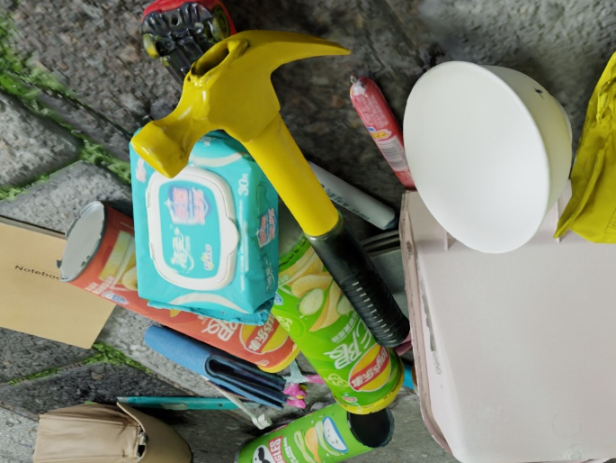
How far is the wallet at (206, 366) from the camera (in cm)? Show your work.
Opposite edges: (144, 336), (286, 397)
True size across the view ≈ 15.2 cm
Apparent size = √((286 − 144)² + (397 − 336)²) = 155 px
Focal length ≈ 830 px
Distance from the camera = focal length × true size / apparent size = 830 × 15.2 / 155 = 81.4 cm
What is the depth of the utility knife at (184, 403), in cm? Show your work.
Opposite edges: (121, 402), (235, 403)
True size across the view ≈ 13.9 cm
Apparent size = √((235 − 121)² + (403 − 402)²) = 114 px
Distance from the camera = focal length × true size / apparent size = 830 × 13.9 / 114 = 101.2 cm
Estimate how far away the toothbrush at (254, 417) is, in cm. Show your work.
Opposite edges: (206, 379), (263, 429)
True size across the view ≈ 8.7 cm
Apparent size = √((263 − 206)² + (429 − 379)²) = 76 px
Distance from the camera = focal length × true size / apparent size = 830 × 8.7 / 76 = 95.0 cm
